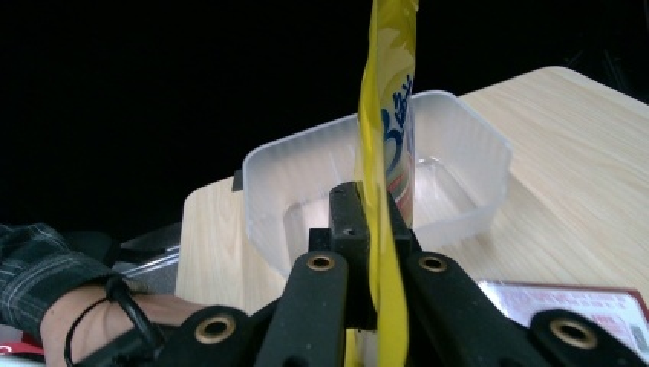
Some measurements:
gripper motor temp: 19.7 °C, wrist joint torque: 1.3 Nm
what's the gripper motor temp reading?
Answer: The gripper motor temp reads 19.7 °C.
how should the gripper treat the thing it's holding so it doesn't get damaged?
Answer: Use a light, steady grip, since it looks like thin flexible packaging that could crumple or tear.
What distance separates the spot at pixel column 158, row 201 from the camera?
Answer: 1.076 metres
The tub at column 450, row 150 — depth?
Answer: 0.387 metres
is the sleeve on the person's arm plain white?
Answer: No, it's dark plaid.
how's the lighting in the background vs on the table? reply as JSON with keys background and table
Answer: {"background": "very dark", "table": "well lit"}
